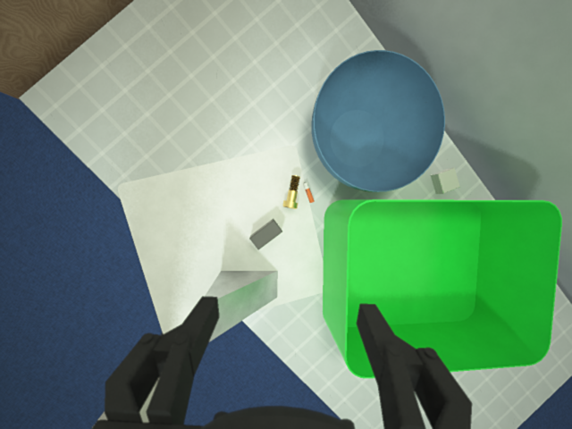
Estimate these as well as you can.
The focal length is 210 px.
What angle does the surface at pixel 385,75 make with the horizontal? 65°
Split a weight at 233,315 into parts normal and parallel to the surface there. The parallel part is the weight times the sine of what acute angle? 52°
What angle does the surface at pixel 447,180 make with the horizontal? 0°
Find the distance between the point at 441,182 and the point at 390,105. 19.9 centimetres
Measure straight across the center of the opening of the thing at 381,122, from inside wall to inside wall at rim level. 23.0 centimetres
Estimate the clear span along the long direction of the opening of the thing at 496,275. 37.1 centimetres
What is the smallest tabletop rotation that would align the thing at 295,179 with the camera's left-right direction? 79°
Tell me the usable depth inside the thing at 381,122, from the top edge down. 9.3 centimetres
